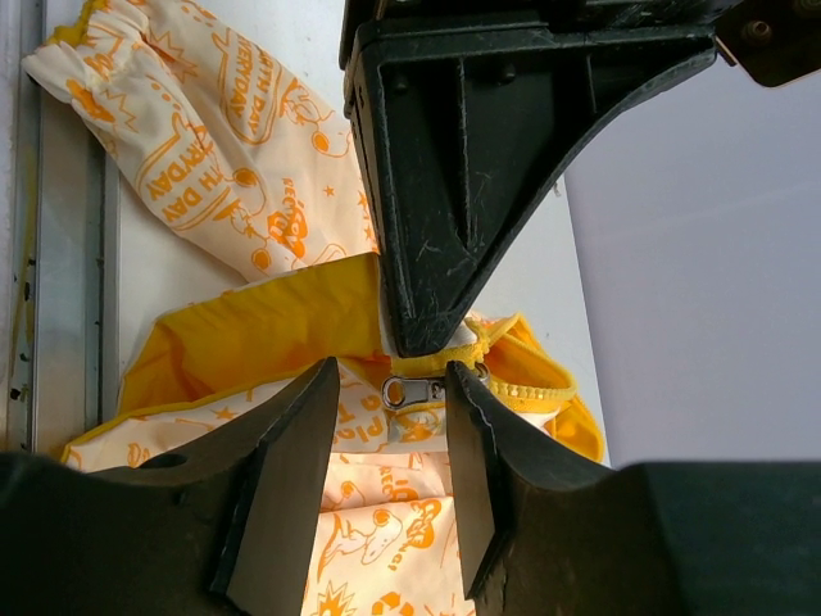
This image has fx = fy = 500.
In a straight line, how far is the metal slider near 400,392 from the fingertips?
Approximately 1.4 cm
